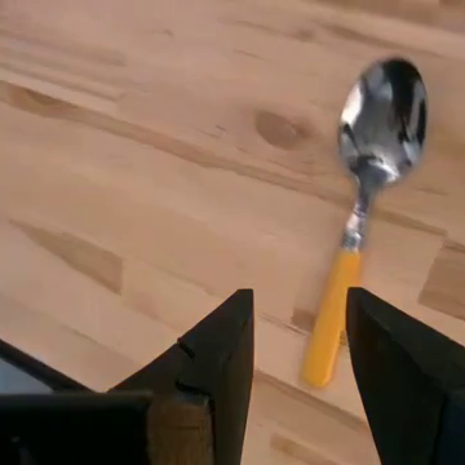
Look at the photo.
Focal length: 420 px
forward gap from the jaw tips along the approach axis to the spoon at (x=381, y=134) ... 11 centimeters.
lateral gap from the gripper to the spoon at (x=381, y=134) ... 5 centimeters to the right.
